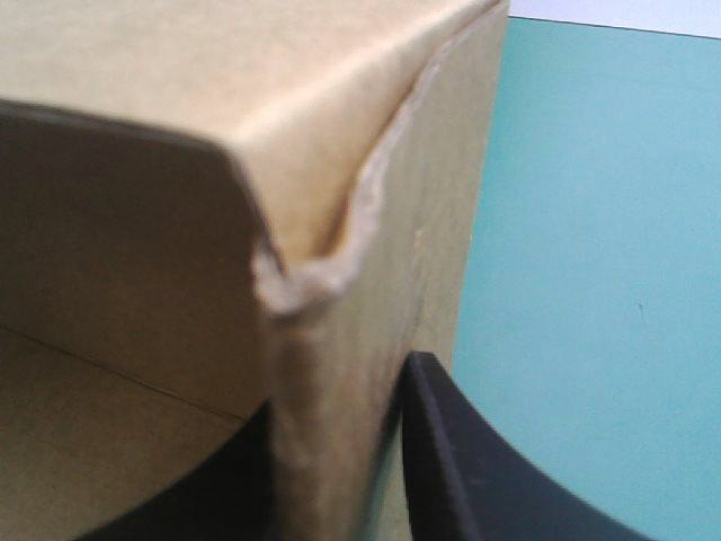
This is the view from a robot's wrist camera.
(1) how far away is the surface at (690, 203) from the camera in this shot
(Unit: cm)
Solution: Depth: 28.2 centimetres.
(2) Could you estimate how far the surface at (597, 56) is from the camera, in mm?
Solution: Depth: 361 millimetres.
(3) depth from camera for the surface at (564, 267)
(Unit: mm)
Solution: It's about 270 millimetres away.
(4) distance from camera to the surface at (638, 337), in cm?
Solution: 24.4 centimetres or so.
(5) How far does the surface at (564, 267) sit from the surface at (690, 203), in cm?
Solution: roughly 7.5 centimetres
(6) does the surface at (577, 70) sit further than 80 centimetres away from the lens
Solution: Nope.
